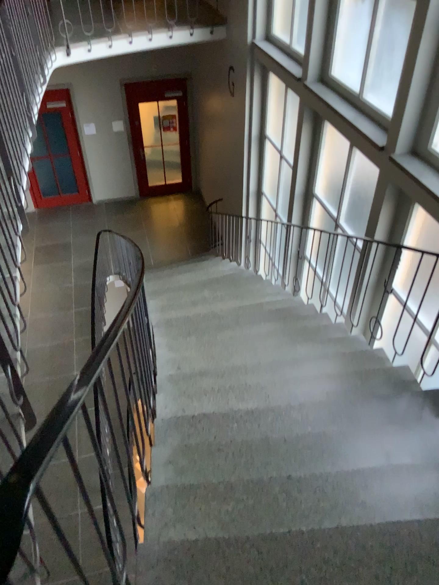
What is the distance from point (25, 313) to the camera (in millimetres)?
2223

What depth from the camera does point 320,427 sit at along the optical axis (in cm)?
246

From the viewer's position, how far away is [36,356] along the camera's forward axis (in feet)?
6.20

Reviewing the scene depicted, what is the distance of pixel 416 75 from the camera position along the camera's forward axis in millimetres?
3125

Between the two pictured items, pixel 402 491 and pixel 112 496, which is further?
pixel 402 491

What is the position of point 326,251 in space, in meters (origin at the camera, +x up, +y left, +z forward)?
(0.32, -0.99, 4.41)

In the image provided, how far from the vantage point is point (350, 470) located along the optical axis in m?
2.07

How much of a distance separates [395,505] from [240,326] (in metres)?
2.55

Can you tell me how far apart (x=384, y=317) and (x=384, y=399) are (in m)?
1.14

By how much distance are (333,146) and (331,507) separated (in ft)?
11.4

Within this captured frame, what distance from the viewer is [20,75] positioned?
3.15m

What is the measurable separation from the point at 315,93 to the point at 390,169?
144cm

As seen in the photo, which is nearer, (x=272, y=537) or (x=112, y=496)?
(x=112, y=496)

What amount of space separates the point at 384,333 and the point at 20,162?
2.83 meters

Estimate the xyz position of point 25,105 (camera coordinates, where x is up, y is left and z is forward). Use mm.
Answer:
(1171, 1249, 3125)

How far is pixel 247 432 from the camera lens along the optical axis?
2.48 meters

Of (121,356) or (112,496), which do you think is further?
(121,356)

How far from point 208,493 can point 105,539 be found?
820mm

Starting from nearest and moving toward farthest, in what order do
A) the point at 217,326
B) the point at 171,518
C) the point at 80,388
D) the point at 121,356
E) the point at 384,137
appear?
the point at 80,388 < the point at 121,356 < the point at 171,518 < the point at 384,137 < the point at 217,326

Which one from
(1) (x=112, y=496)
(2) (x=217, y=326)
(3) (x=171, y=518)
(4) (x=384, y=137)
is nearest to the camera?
(1) (x=112, y=496)

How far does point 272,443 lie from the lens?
235 centimetres

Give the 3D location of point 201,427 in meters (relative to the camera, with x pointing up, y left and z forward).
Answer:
(-0.75, 0.09, 2.56)

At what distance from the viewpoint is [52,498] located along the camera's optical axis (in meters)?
0.97
